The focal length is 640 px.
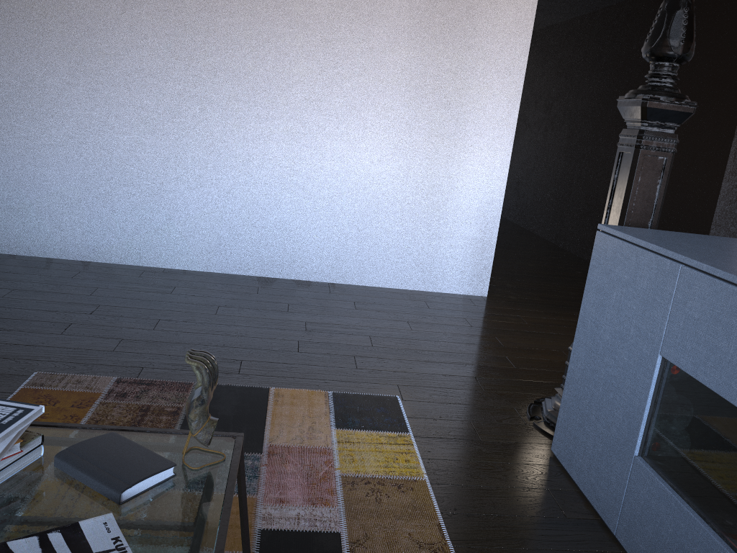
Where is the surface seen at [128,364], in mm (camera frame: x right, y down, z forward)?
(-979, 343, 2604)

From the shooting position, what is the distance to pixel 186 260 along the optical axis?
411cm

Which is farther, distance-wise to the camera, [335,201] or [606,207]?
[335,201]

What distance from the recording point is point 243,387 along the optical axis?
2.51 meters

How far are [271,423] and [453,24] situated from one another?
2795mm

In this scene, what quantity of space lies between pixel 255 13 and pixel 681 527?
135 inches

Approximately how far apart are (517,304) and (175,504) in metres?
3.45

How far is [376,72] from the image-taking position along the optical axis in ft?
12.9

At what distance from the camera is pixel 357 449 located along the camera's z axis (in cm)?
214

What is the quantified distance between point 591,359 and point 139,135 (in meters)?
3.02

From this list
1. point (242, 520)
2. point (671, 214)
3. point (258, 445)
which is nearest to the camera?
point (242, 520)

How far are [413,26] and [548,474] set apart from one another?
2.82 meters

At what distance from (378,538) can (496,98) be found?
3.09 m

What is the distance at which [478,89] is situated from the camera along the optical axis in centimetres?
403

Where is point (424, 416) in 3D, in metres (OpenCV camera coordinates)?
(0.22, 0.52, 2.47)

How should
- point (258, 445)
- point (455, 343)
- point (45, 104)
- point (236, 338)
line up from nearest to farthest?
1. point (258, 445)
2. point (236, 338)
3. point (455, 343)
4. point (45, 104)

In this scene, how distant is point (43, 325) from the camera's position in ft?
9.55

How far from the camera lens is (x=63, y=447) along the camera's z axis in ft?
4.01

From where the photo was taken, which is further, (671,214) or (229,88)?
(671,214)

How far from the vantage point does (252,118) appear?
393 centimetres

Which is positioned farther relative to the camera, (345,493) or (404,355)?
(404,355)

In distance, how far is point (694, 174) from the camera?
4665mm

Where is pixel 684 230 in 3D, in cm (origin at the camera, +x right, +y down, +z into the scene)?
(234, -37, 472)
